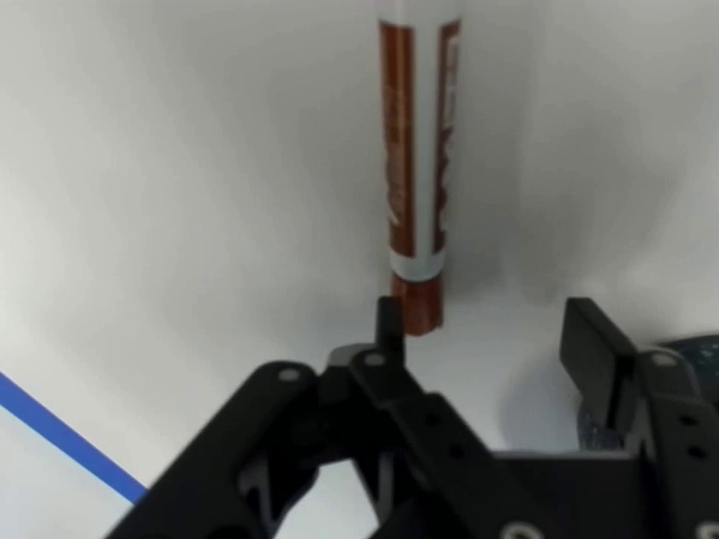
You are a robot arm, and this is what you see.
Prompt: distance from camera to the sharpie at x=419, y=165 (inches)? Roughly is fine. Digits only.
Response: 6

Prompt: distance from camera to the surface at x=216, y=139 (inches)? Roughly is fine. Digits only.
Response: 6

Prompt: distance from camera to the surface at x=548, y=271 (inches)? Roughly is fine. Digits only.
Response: 7

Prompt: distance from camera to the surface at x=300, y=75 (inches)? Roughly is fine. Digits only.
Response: 5

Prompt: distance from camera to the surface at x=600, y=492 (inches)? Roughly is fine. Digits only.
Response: 3

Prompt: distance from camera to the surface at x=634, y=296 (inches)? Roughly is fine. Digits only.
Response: 7

